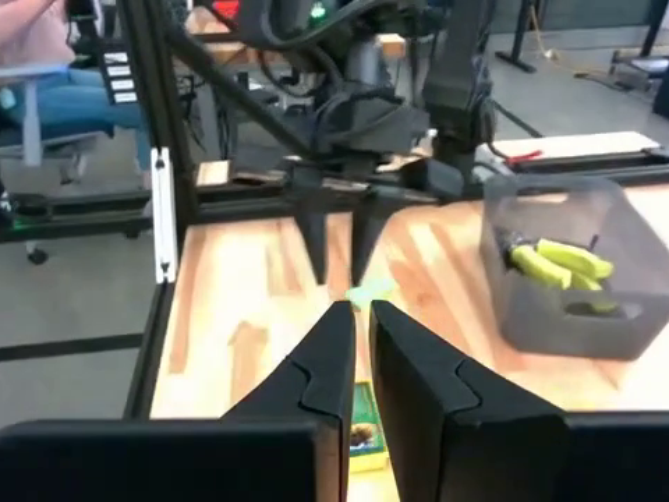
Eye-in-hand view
pixel (124, 84) depth beyond pixel (311, 184) (centimetres) ... 115.3
measured depth of pixel (41, 62) (centimetres) ... 147.8
pixel (41, 62) ↔ pixel (166, 92) distance (centimetres) ... 135.6
pixel (477, 177) z distance from camera (centimetres) ... 60.8
pixel (166, 92) range from camera (centimetres) ... 47.6
pixel (367, 59) distance to camera (centimetres) ... 33.9
pixel (204, 208) depth estimate (centimetres) ... 57.7
straight-line distance pixel (367, 59) to pixel (124, 84) (centimetres) ... 140.4
